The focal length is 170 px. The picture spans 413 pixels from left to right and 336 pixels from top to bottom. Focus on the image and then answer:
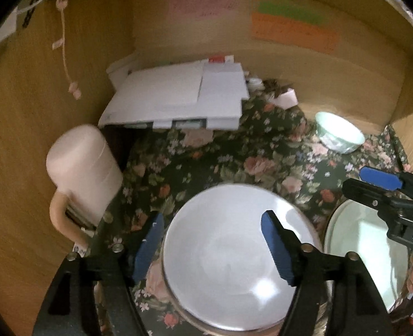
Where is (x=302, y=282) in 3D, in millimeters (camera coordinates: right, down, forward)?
(35, 43, 46)

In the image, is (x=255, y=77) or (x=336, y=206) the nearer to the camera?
(x=336, y=206)

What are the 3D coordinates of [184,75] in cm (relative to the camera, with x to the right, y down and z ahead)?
(-3.5, -14.7, 24.0)

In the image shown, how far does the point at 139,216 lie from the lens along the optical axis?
0.226 meters

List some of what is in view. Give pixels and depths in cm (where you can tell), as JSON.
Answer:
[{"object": "floral tablecloth", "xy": [241, 162], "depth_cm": 29.3}, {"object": "beige-rimmed dish", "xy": [213, 329]}, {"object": "white bowl", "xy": [230, 258]}]

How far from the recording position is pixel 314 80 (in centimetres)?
31.1

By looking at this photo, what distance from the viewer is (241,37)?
0.902ft

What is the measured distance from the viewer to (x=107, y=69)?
0.225m

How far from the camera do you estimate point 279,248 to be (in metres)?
0.077

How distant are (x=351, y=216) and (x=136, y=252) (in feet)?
0.903

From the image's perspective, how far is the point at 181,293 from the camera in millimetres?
112

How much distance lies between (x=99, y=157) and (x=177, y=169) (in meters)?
0.149

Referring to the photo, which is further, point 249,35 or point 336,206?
point 249,35

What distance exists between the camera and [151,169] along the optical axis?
11.36 inches

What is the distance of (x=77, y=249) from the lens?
6.79 inches

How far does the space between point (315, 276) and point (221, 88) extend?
22.9 cm

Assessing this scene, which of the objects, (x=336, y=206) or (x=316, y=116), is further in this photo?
(x=316, y=116)

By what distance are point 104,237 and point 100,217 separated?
28 millimetres
